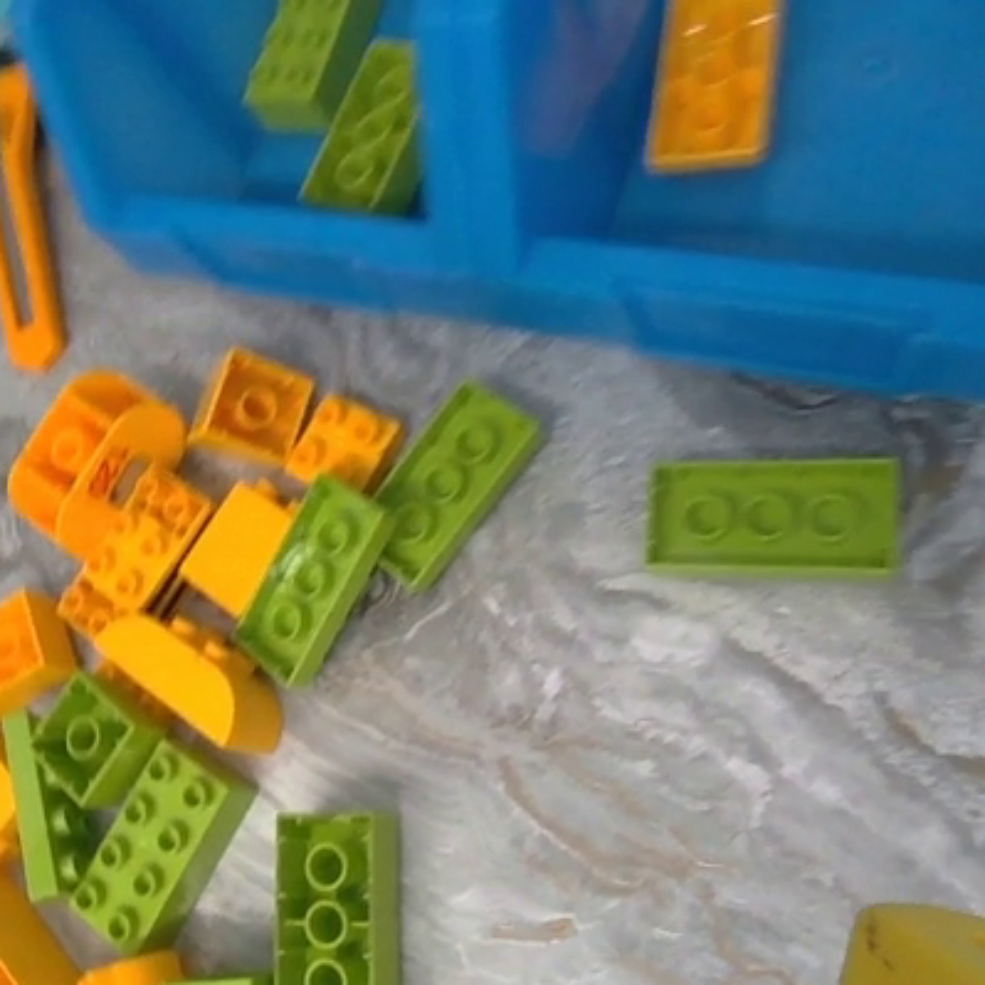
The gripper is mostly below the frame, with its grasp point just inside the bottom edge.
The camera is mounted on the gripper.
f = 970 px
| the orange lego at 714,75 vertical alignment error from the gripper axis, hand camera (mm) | 90 up |
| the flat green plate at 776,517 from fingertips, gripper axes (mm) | 113 to the right; 22 down; 179 forward |
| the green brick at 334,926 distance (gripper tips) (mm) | 200 |
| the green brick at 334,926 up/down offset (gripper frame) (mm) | 138 down |
